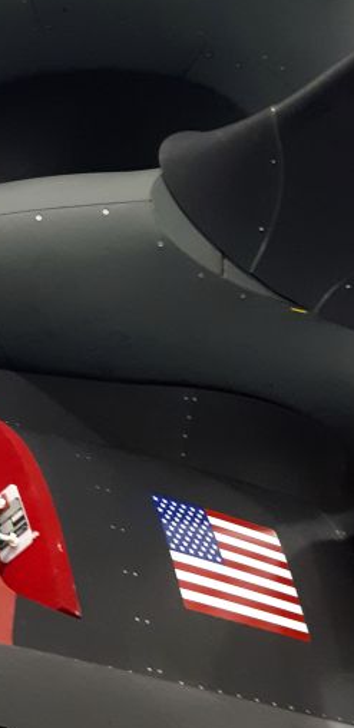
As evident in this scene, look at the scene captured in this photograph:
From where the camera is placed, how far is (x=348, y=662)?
8.08 feet

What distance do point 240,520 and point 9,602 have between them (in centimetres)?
64

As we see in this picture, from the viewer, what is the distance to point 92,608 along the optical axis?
214 cm

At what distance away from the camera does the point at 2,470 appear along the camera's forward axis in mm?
2135

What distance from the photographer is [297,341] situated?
256 cm

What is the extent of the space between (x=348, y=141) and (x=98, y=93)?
31.2 inches

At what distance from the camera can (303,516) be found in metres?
2.63

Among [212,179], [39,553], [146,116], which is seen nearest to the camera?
[39,553]

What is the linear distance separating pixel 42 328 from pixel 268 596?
24.4 inches

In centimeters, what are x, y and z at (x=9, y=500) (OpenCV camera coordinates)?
(-25, 21, 208)

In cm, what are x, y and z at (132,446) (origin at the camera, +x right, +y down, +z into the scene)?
(-8, 15, 253)

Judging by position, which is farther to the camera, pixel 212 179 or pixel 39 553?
pixel 212 179

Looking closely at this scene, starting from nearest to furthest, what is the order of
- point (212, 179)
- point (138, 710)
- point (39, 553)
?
point (138, 710), point (39, 553), point (212, 179)

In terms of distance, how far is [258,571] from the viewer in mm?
2419

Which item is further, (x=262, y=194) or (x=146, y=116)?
(x=146, y=116)

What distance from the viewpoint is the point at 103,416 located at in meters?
2.54

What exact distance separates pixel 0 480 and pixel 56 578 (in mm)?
224

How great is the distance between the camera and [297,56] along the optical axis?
2791mm

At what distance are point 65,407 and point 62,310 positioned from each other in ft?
0.59

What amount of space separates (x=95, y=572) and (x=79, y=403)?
1.39 feet

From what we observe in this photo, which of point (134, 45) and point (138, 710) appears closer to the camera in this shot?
point (138, 710)

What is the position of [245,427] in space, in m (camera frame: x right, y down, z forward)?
(0.13, 0.12, 2.62)

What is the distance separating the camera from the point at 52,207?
251 centimetres
